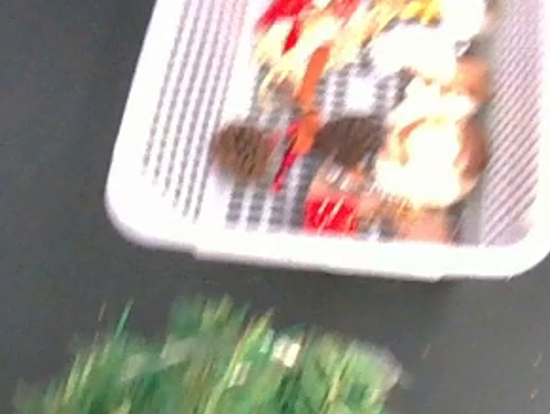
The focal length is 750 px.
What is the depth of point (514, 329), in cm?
49.7
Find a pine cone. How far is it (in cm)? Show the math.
Pixel: (346, 139)
Edge pixels: (315, 142), (380, 142)
Span in the image = 380 − 315 = 65 px
Physical span ≈ 4.6 cm
Depth = focal length × physical span ÷ span in the image = 750 × 4.6 ÷ 65 = 53.1 cm
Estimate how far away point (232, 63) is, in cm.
58.0
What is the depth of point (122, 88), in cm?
60.6
